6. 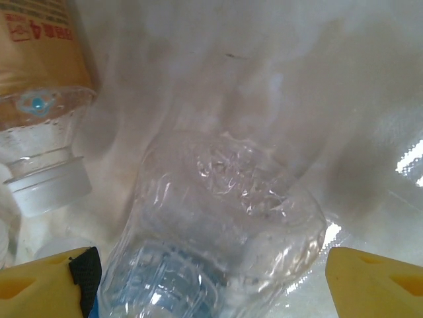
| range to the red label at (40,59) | 3.7 in. |
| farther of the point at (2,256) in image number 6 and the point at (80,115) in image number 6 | The point at (2,256) in image number 6. |
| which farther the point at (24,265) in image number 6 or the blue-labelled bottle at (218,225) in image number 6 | The blue-labelled bottle at (218,225) in image number 6. |
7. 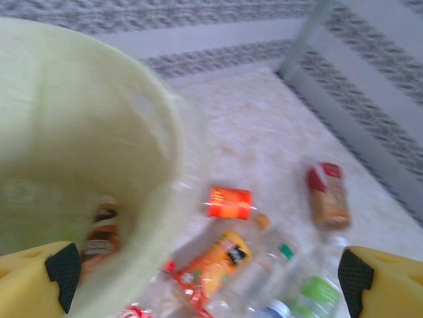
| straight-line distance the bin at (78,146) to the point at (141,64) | 6.8 in. |
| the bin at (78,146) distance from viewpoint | 13.8 in. |
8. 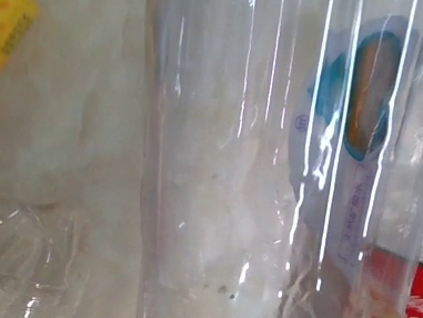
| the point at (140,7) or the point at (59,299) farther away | The point at (140,7). |
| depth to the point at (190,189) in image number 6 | 5.1 in. |
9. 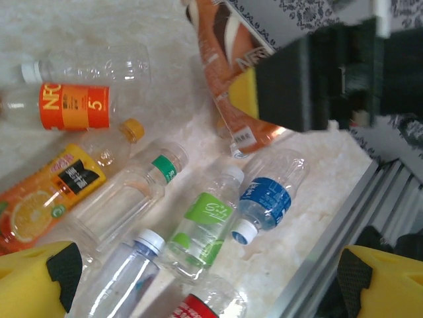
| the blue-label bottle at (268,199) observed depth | 13.5 in. |
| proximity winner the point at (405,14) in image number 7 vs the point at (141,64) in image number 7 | The point at (141,64) in image number 7. |
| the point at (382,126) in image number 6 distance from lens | 3.8 in. |
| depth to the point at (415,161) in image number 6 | 3.7 in. |
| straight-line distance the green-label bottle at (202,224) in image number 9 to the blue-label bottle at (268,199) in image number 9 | 3.9 in. |
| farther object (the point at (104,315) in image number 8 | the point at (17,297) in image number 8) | The point at (104,315) in image number 8. |
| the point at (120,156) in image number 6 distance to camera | 5.6 in. |
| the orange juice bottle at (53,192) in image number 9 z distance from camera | 10.3 in. |
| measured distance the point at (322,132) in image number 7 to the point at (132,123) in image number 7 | 24.0 in. |
